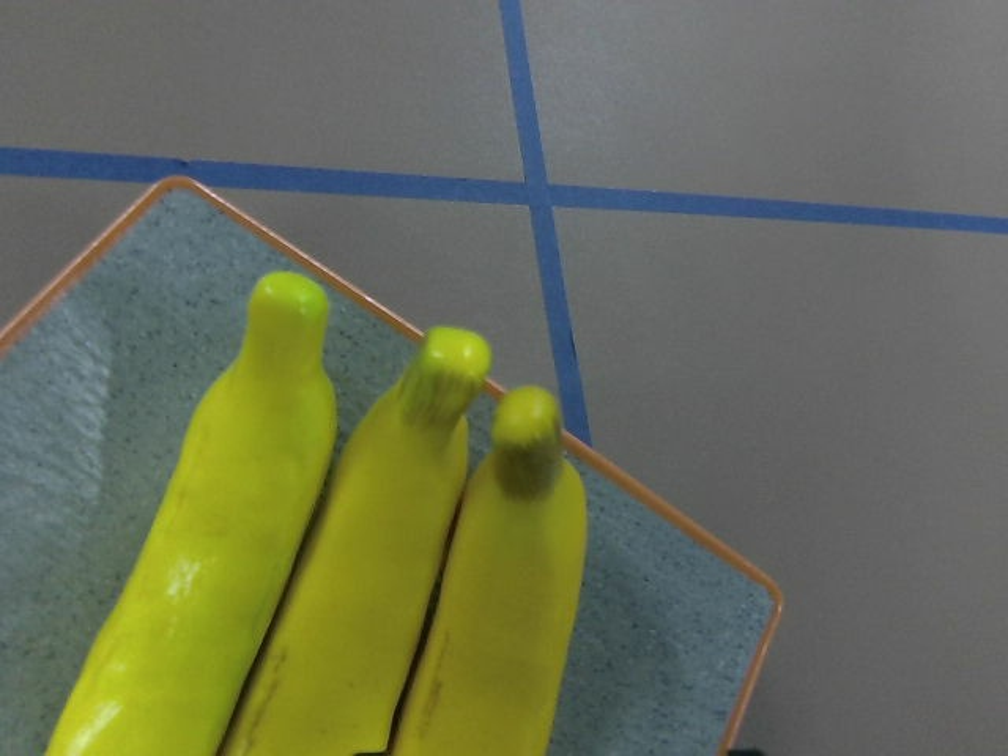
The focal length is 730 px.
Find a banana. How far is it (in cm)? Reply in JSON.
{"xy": [177, 644], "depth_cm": 14.9}
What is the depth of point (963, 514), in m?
0.338
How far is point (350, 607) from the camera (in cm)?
16.3
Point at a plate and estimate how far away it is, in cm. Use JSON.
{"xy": [111, 361], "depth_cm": 17.8}
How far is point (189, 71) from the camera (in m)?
0.264
